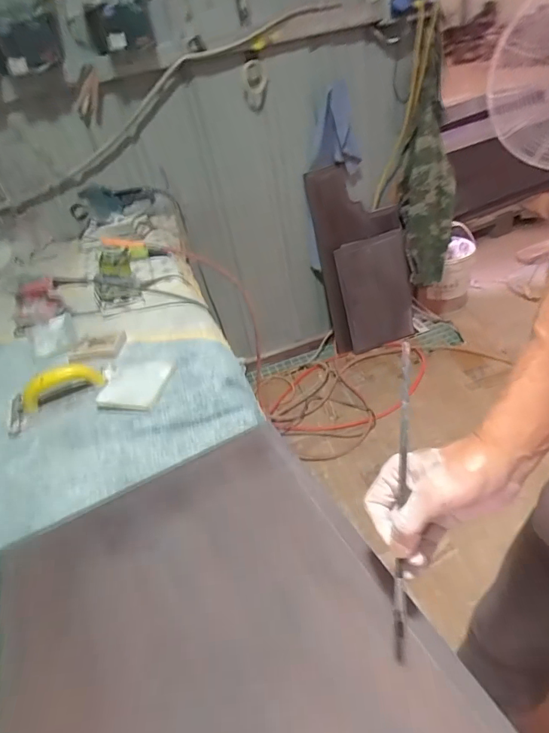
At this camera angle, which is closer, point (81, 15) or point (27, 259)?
point (81, 15)

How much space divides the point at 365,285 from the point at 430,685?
1.740m

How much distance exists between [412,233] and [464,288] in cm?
57.3

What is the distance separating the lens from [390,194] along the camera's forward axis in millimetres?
1737

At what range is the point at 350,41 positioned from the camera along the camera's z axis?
140.5 cm

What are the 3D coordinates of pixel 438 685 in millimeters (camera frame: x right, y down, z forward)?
(138, 268, 358)

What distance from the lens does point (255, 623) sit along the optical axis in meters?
0.410

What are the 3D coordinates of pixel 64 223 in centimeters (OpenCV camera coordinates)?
(-73.8, -50.2, 149.6)

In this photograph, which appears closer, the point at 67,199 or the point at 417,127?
the point at 67,199

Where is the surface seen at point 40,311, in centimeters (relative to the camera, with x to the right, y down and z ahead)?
(-52.7, -12.5, 95.7)

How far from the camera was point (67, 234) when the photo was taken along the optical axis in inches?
60.91

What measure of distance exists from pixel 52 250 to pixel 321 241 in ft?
3.320

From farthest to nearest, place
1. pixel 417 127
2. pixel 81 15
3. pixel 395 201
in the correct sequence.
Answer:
pixel 395 201, pixel 417 127, pixel 81 15

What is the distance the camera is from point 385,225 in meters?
1.794

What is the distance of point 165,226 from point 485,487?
1.508 m

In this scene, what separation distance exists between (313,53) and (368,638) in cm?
161.0

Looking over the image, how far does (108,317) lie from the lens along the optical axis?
1.003 meters

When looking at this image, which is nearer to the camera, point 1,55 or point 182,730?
point 182,730

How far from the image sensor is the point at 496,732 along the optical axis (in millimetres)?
330

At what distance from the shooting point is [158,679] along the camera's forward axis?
36.9 cm

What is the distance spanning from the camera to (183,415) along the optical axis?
67.9 cm

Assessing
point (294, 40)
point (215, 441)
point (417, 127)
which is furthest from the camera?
point (417, 127)

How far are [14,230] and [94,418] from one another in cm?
118.7
